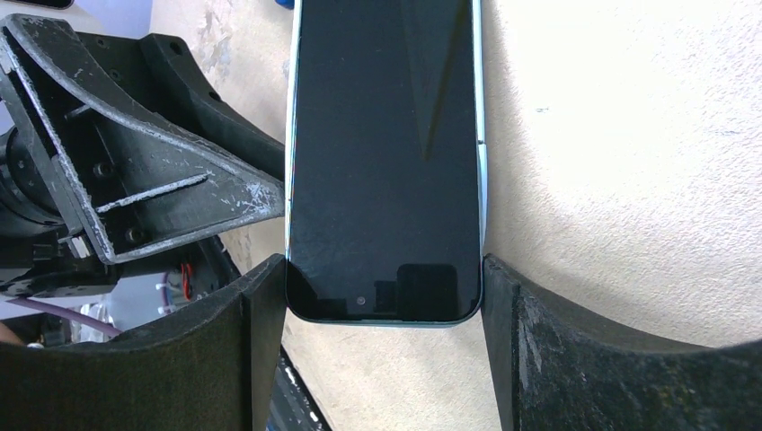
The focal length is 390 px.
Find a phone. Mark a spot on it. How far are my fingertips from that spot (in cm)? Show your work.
Where the fingertips would meet: pixel (384, 261), depth: about 15.0 cm
Phone: pixel (387, 150), depth: about 14.6 cm
Forward = object depth - fingertip depth = 14.6 - 15.0 = -0.4 cm
Right of the fingertips: about 0.1 cm
Down from the fingertips: about -4.2 cm
Straight-line distance = sqrt(forward^2 + right^2 + down^2) = sqrt((-0.4)^2 + 0.1^2 + (-4.2)^2) = 4.2 cm
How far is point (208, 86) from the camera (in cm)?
20.3
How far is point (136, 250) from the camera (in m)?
0.166
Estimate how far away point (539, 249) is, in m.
0.152
